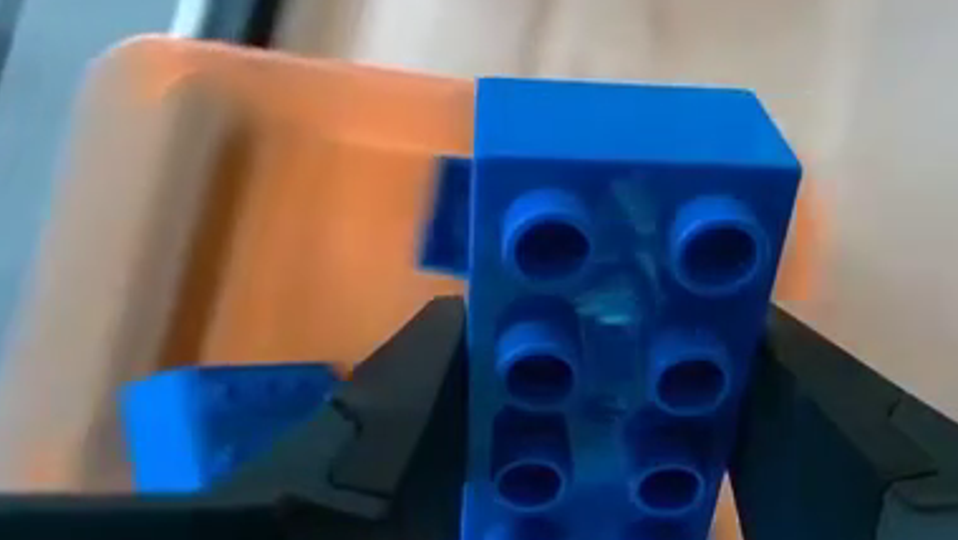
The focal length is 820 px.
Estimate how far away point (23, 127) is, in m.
1.525
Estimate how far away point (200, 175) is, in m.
0.256
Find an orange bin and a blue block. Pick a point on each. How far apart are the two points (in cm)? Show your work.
Orange bin: at (165, 243), depth ≈ 24.9 cm
Blue block: at (621, 354), depth ≈ 8.8 cm
Difference across the image ≈ 12.0 cm
Depth difference = 24.9 − 8.8 = 16.1 cm
Distance = √(difference across the image² + depth difference²) = √(12.0² + 16.1²) = 20.1 cm
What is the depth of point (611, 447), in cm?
9.5
